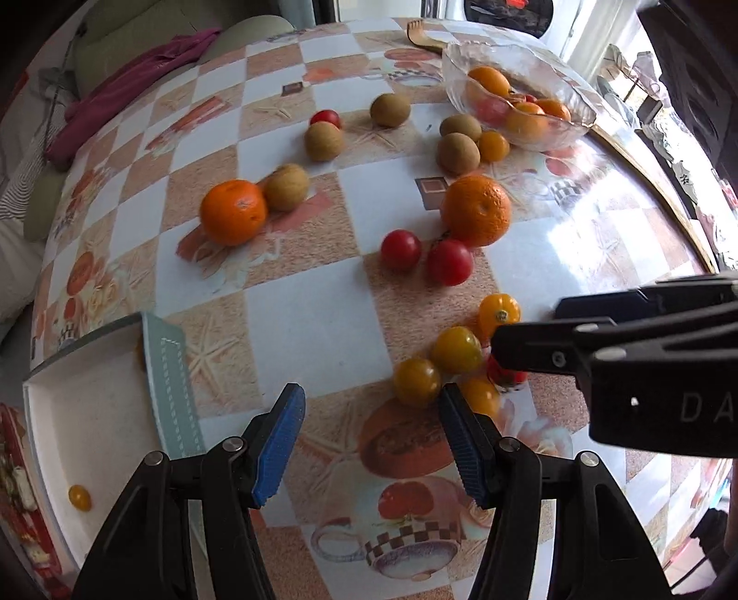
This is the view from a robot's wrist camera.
1. What's the distance to point (457, 189) from the camera position in centimeters?
12.5 centimetres
2. distance from point (457, 189) to point (450, 84) in centimeters?
10.7 centimetres
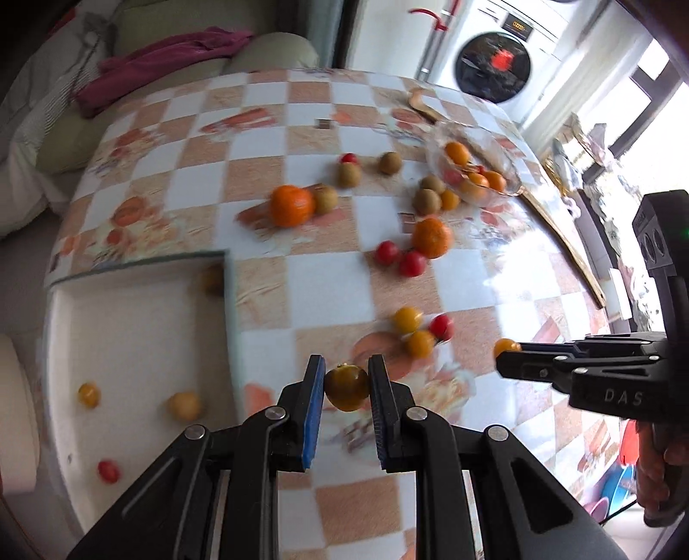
3. What's the distance to point (303, 316) from the camera position in centimeters?
20.6 centimetres
4. distance from point (376, 250) to point (303, 316) in centimeters?
8.3 centimetres
